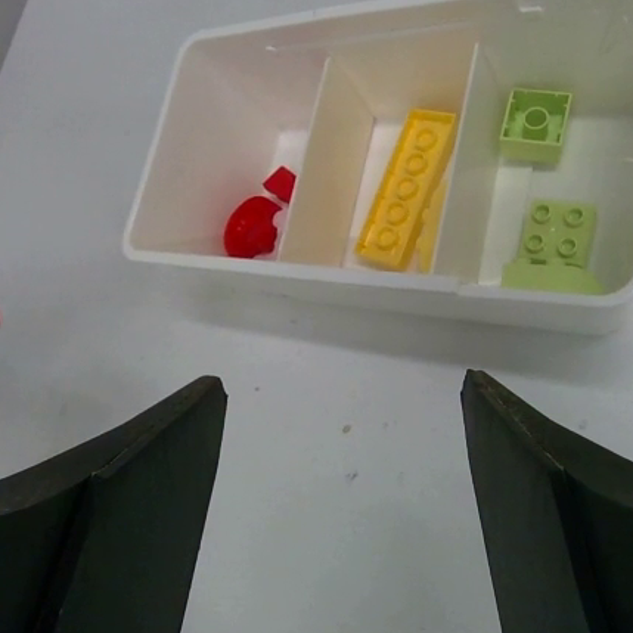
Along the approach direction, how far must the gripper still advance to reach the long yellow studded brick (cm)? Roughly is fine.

roughly 19 centimeters

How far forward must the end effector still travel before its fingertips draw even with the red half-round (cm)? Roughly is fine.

roughly 20 centimeters

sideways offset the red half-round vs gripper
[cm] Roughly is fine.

7 centimeters to the left

